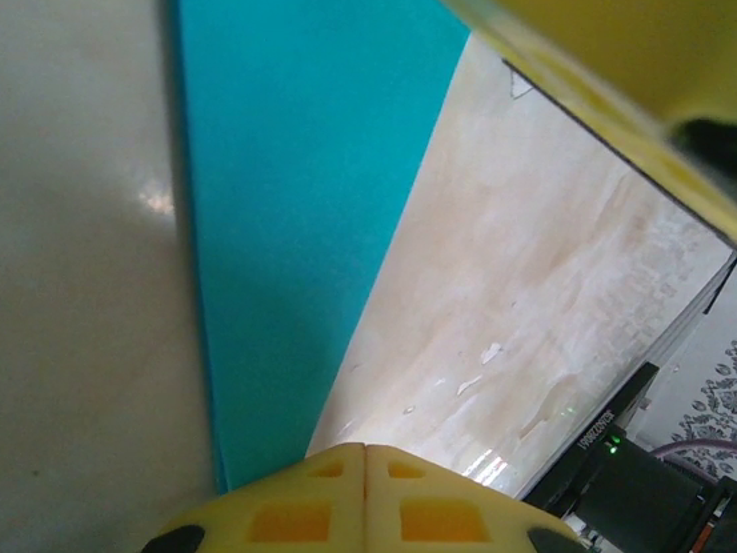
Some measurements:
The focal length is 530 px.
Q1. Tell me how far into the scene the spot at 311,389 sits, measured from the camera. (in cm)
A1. 8.0

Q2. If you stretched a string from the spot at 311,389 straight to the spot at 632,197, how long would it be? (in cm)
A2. 12.7

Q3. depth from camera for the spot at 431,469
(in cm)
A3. 8.1

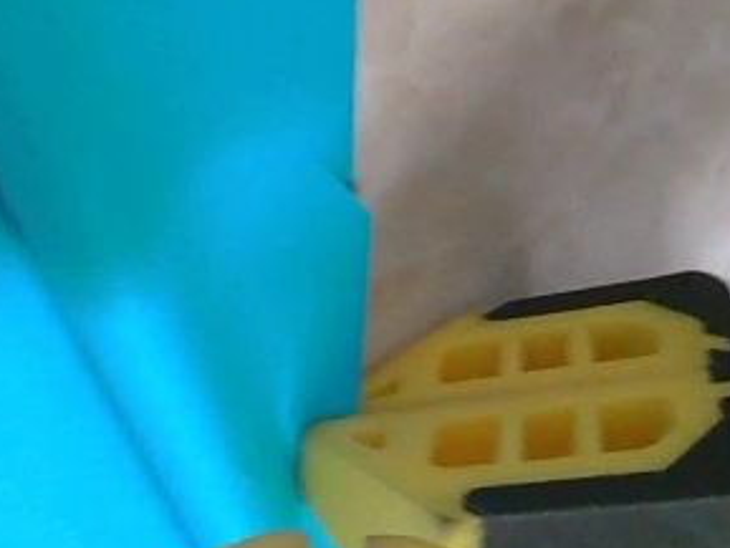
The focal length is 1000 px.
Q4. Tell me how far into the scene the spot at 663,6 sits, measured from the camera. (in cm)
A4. 19.0

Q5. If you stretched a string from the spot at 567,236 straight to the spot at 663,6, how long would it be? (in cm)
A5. 4.8

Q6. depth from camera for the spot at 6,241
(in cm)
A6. 11.9

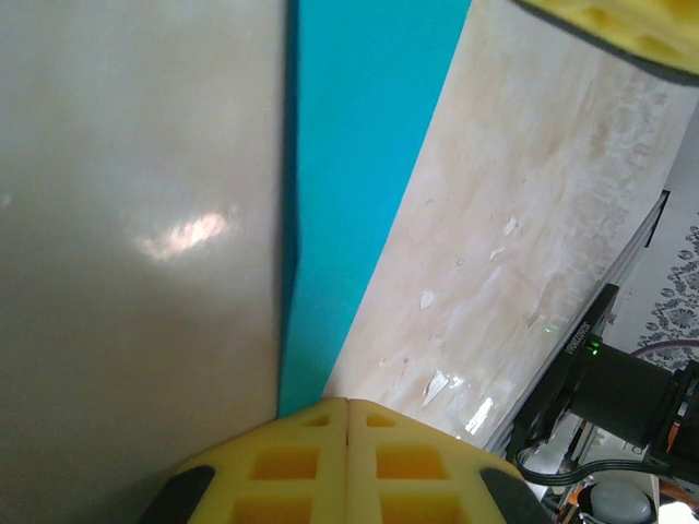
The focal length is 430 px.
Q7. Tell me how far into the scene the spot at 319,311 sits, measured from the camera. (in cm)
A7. 7.6

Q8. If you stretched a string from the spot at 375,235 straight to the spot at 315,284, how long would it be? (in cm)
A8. 1.6

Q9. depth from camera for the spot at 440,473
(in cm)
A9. 6.9

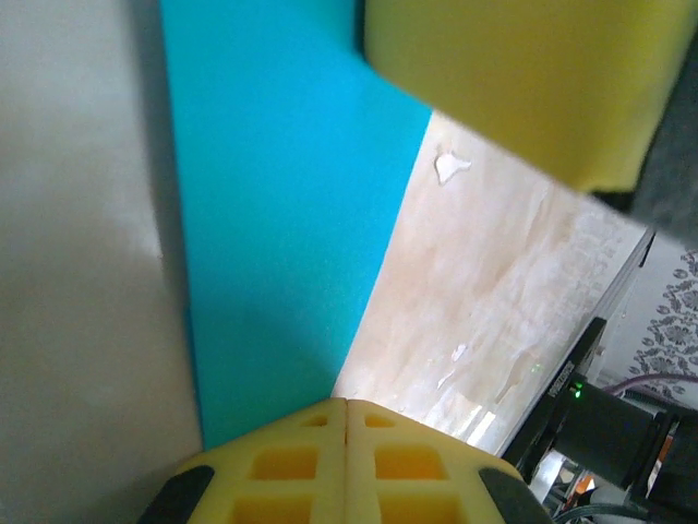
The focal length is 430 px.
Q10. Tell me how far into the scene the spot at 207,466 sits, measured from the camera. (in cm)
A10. 6.5

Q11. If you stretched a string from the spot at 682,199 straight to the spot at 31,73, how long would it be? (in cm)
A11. 6.0

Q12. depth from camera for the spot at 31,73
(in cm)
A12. 3.6

